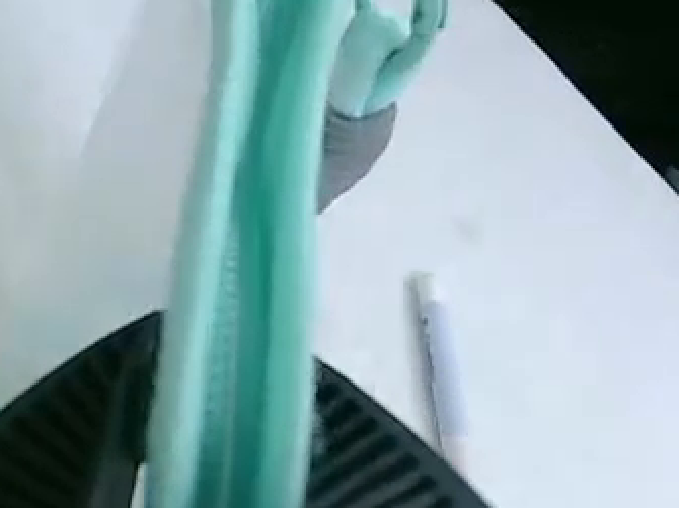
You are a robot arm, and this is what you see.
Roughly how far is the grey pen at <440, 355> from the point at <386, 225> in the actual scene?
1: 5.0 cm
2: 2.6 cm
1: 5.0 cm
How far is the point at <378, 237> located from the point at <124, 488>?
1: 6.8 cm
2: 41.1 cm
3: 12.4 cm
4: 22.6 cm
4: 22.6 cm
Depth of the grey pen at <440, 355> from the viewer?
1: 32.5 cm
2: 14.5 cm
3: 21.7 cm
1: 32.5 cm
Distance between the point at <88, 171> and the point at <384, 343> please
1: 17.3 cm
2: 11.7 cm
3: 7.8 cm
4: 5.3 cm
2: 11.7 cm
